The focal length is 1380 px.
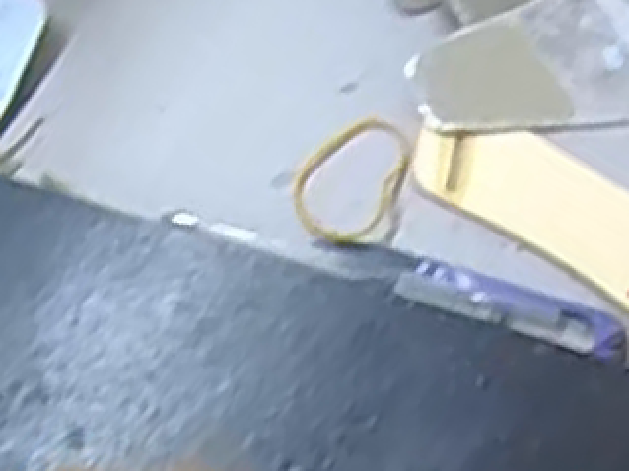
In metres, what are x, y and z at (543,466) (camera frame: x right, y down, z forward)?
(0.064, 0.065, 0.387)

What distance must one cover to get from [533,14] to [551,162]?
0.056 m

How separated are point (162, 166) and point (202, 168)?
0.043 feet

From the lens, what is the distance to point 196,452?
0.392 metres

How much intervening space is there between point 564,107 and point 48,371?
0.189 m

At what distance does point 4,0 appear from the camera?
1.550 feet

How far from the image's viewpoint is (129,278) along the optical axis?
415 mm

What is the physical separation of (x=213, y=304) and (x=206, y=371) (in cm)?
2.1

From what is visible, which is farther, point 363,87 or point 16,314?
point 363,87

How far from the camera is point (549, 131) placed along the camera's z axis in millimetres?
456

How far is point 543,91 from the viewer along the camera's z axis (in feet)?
1.512

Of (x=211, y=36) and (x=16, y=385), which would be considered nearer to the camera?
(x=16, y=385)

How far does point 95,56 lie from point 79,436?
0.469 feet

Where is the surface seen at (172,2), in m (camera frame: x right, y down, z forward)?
(-0.050, -0.082, 0.487)

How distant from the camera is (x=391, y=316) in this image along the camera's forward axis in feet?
1.337

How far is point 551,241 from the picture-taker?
1.440 ft

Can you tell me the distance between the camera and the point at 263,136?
46.2 cm

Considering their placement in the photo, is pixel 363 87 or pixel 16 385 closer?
pixel 16 385

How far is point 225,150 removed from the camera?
1.508 ft

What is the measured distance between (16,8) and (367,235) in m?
0.144

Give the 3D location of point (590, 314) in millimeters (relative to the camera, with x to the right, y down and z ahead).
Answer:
(85, 24, 422)
